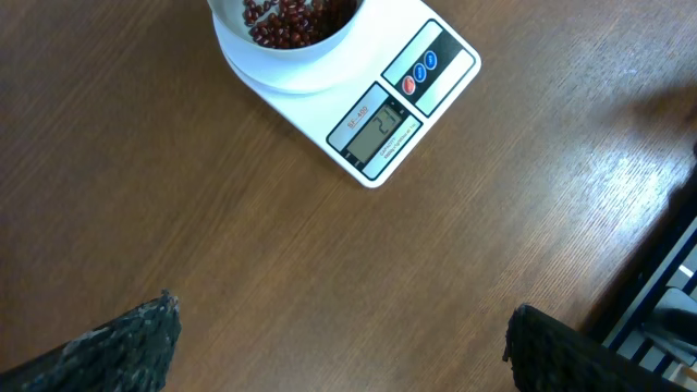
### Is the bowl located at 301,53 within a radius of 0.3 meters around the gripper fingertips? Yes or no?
Yes

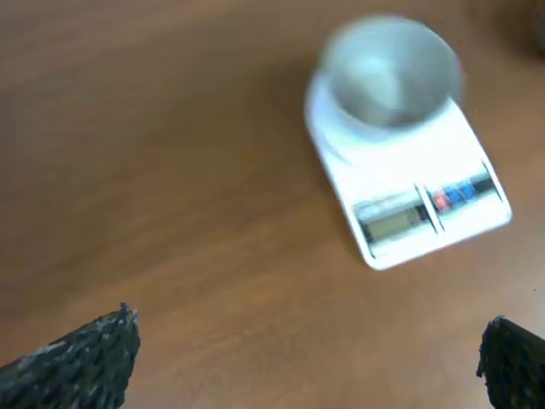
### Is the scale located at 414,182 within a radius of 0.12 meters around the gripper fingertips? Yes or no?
No

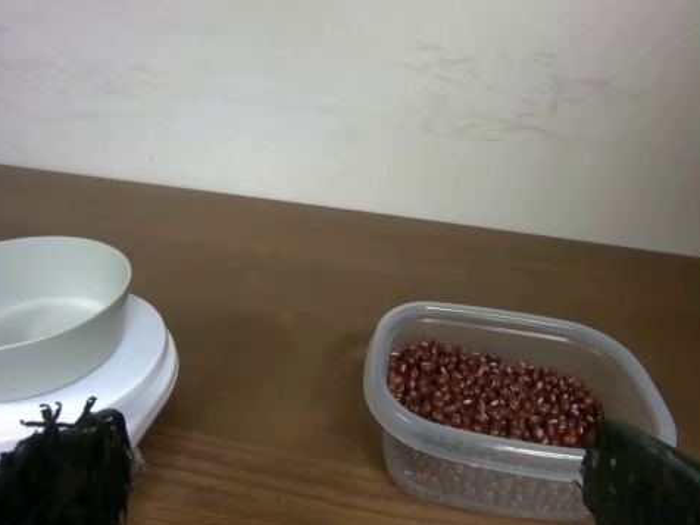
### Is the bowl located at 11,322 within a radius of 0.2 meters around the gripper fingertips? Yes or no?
No

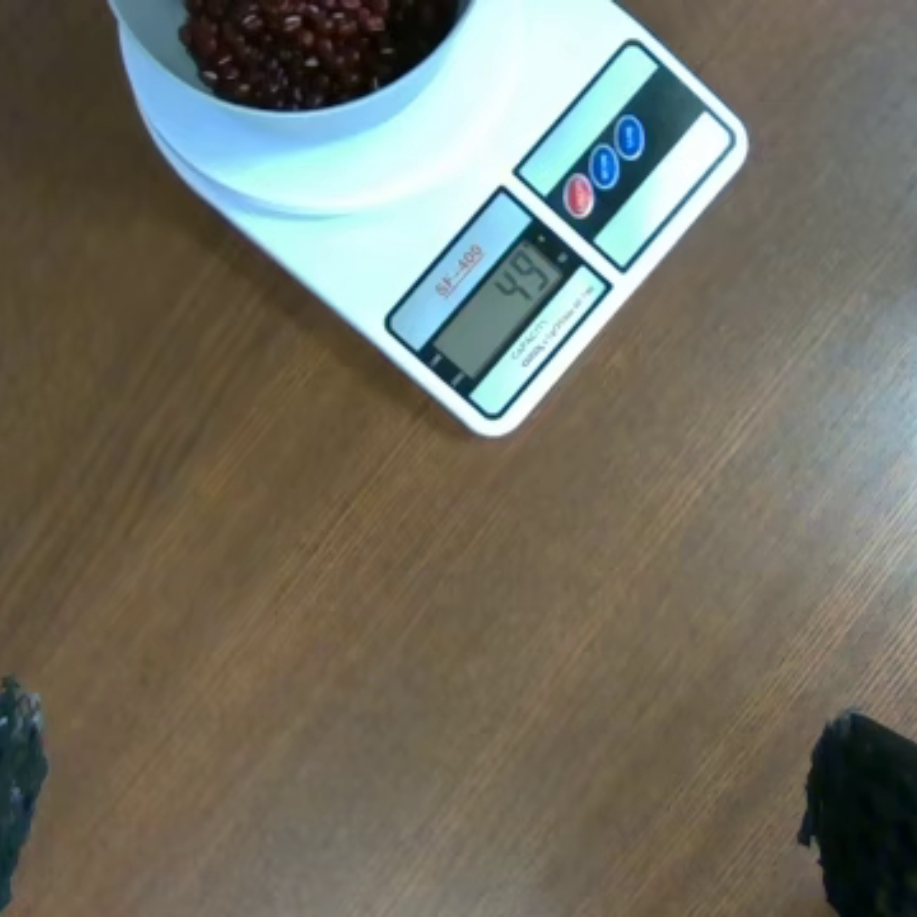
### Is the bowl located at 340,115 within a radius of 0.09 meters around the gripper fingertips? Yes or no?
No

